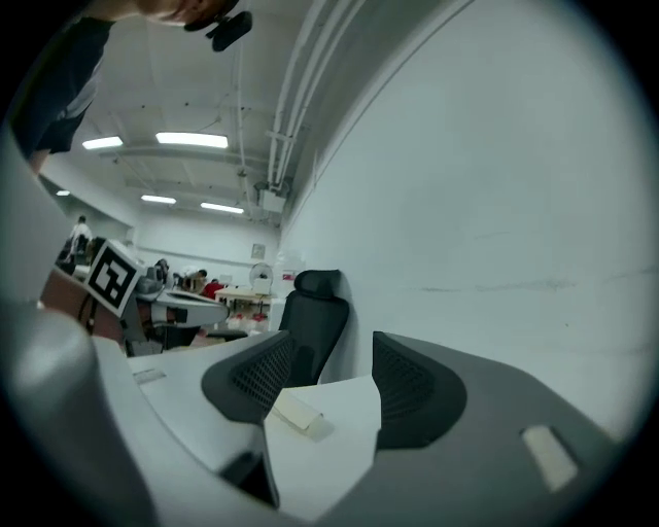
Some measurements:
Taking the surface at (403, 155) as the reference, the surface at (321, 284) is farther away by 0.38m.
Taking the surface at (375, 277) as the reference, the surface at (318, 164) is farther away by 1.10m.
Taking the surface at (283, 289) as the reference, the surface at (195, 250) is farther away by 2.69m.
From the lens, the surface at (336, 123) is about 1.35m away.
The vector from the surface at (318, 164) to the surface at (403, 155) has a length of 1.45m.
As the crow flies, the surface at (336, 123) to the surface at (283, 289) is 1.84m.
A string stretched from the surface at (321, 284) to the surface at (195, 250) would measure 5.50m.
